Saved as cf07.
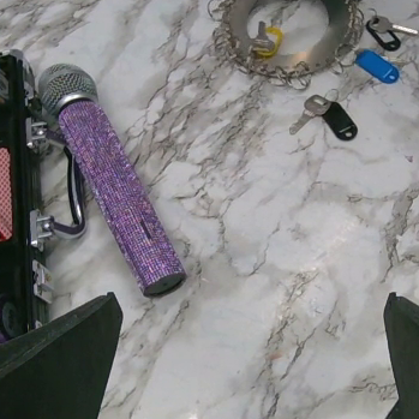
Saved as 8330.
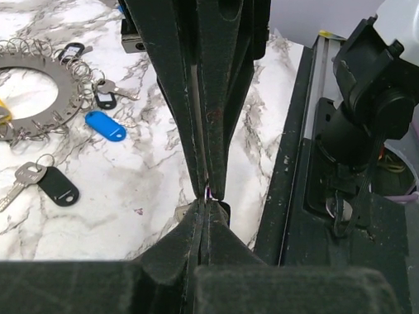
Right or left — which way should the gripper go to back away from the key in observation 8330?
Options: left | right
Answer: right
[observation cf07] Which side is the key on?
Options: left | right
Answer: right
